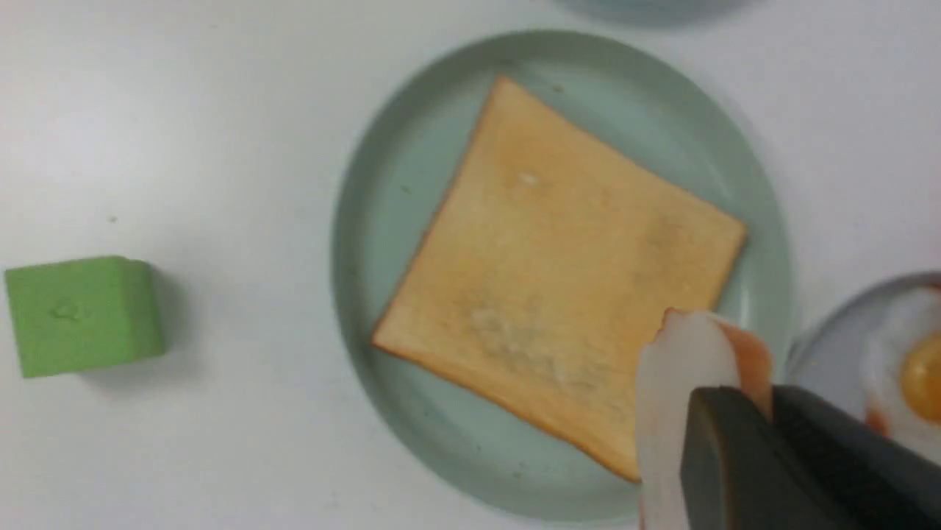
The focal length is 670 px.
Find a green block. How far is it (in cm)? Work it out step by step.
Location: (83, 300)
Endpoints: (76, 260), (93, 367)
Apparent size = sqrt((93 - 76)**2 + (367 - 260)**2) = 108 px
Actual size ~ 3.5 cm
Distance from the camera = focal length * actual size / apparent size = 670 * 3.5 / 108 = 21.7 cm
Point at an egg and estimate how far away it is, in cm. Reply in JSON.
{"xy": [903, 341], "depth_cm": 29.7}
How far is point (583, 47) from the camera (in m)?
0.272
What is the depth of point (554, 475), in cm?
26.6
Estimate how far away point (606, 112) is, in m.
0.283
